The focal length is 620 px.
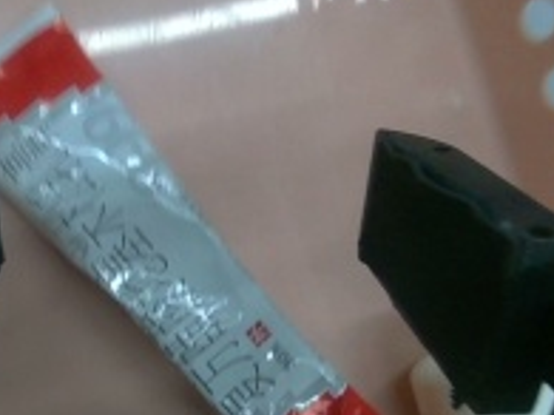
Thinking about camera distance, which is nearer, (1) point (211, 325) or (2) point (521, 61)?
(1) point (211, 325)

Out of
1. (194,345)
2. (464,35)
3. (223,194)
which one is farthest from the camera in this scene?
(464,35)

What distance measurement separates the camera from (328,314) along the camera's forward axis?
133mm

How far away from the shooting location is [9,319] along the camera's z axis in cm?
11.0

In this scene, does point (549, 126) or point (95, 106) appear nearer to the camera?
point (95, 106)

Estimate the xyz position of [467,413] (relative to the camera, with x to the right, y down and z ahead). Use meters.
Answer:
(0.034, 0.038, 0.121)

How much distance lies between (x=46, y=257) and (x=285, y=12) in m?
0.072

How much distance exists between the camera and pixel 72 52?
107mm

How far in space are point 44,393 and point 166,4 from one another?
82mm

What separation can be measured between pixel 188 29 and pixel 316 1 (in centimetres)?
2.9

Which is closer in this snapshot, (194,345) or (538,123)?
(194,345)

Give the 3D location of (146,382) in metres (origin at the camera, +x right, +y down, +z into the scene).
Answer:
(-0.026, 0.034, 0.118)

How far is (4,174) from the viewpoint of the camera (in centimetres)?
10.2

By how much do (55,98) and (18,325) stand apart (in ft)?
0.143

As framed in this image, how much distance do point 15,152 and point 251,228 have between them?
0.163ft

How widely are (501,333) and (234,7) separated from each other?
8.4 centimetres

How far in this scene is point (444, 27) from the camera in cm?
14.8

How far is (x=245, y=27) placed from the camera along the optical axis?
132 millimetres

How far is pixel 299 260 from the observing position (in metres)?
0.131

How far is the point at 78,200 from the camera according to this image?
0.343 feet

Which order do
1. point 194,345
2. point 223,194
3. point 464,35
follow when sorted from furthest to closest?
1. point 464,35
2. point 223,194
3. point 194,345

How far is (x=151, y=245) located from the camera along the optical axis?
0.107 meters

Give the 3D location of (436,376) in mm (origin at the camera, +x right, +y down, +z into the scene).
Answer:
(29, 32, 125)
